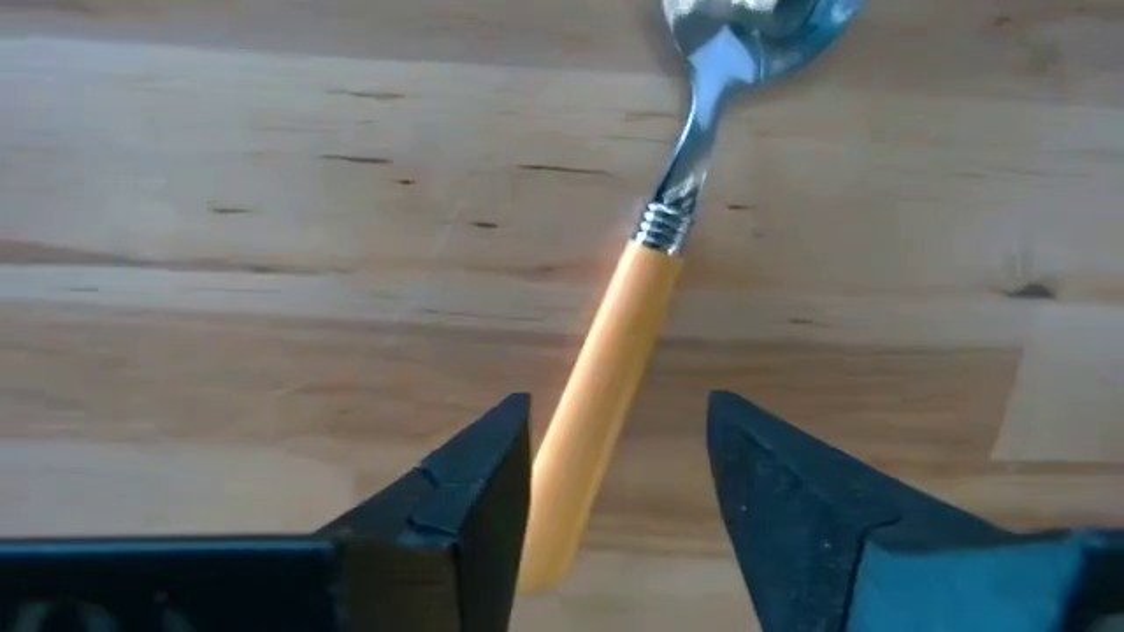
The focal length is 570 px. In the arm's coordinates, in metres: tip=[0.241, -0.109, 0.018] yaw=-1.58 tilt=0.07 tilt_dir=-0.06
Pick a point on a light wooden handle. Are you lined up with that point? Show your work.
Light wooden handle: at (575, 450)
Where the gripper would land: (618, 368)
Offset right in the image ≈ -0.010 m
Offset up in the image ≈ -0.018 m
Image right, in the arm's axes = (cos(yaw), sin(yaw)) = (cos(-1.58), sin(-1.58)) = (-0.009, -1.000)
Image up, in the arm's axes = (-sin(yaw), cos(yaw)) = (1.000, -0.009)
Move = offset right × image right + offset up × image up = -0.010 × (-0.009, -1.000) + (-0.018) × (1.000, -0.009) = (-0.018, 0.010) m
Goal = tip + move = (0.241, -0.109) + (-0.018, 0.010) = (0.223, -0.099) m
Length of the move = √((-0.018)² + 0.010²) = 0.021 m
Lined up (within 0.02 m)? 0.021 ≥ 0.02, so no
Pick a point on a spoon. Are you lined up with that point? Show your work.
Spoon: at (747, 41)
Where the gripper would land: (618, 368)
Offset right in the image ≈ 0.026 m
Offset up in the image ≈ 0.070 m
Image right, in the arm's axes = (cos(yaw), sin(yaw)) = (cos(-1.58), sin(-1.58)) = (-0.009, -1.000)
Image up, in the arm's axes = (-sin(yaw), cos(yaw)) = (1.000, -0.009)
Move = offset right × image right + offset up × image up = 0.026 × (-0.009, -1.000) + 0.070 × (1.000, -0.009) = (0.070, -0.027) m
Goal = tip + move = (0.241, -0.109) + (0.070, -0.027) = (0.311, -0.136) m
Length of the move = √(0.070² + (-0.027)²) = 0.075 m
Lined up (within 0.02 m)? 0.075 ≥ 0.02, so no
